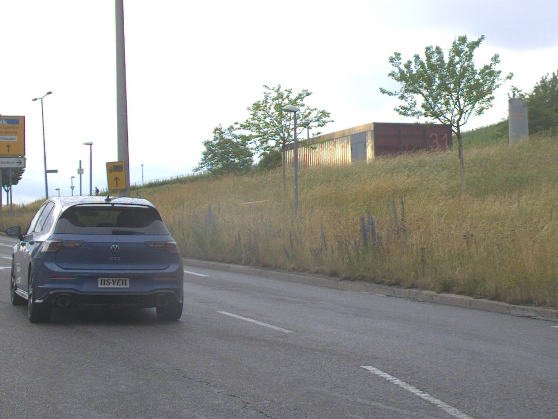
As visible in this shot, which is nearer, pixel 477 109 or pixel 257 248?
pixel 257 248

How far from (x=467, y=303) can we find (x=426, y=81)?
930 inches

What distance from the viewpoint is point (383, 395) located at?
1021 cm

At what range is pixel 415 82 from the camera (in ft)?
141

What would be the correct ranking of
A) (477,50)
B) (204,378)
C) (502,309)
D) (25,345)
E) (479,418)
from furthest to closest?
(477,50) > (502,309) > (25,345) > (204,378) > (479,418)

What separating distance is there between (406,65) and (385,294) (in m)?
22.4

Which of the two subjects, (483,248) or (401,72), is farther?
(401,72)

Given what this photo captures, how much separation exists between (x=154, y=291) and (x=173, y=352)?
2261 millimetres

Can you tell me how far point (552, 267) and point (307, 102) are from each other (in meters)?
36.9

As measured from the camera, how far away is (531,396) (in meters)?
10.3

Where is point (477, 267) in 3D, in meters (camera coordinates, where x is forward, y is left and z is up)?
(20.77, -2.96, -0.86)

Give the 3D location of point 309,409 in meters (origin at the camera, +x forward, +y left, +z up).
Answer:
(9.64, -0.21, -1.37)

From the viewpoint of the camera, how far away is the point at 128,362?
12.1 m

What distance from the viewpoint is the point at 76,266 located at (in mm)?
14883

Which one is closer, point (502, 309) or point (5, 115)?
point (502, 309)

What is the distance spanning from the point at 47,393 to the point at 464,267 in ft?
38.4

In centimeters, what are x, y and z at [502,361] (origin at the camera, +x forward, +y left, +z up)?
(1266, -204, -137)

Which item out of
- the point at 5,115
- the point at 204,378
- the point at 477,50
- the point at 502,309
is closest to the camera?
the point at 204,378

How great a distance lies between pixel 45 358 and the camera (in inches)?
495

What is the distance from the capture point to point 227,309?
18.1 meters

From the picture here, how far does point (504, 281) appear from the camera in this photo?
19.9m

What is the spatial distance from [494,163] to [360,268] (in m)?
26.1

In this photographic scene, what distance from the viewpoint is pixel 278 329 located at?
15317 mm
